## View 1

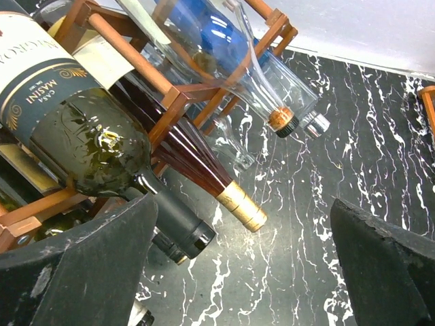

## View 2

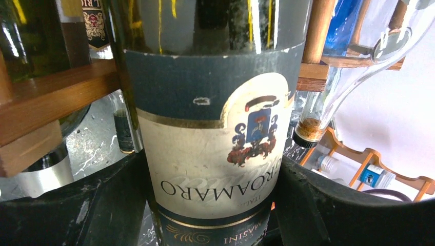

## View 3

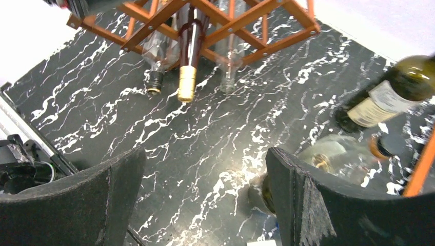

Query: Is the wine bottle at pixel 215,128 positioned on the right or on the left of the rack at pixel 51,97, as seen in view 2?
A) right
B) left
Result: A
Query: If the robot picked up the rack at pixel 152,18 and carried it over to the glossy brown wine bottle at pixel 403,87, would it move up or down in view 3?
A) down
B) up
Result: A
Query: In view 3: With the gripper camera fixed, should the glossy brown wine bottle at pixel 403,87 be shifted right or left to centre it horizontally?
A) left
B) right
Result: A
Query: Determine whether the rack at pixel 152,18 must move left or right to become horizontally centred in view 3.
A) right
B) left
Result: A
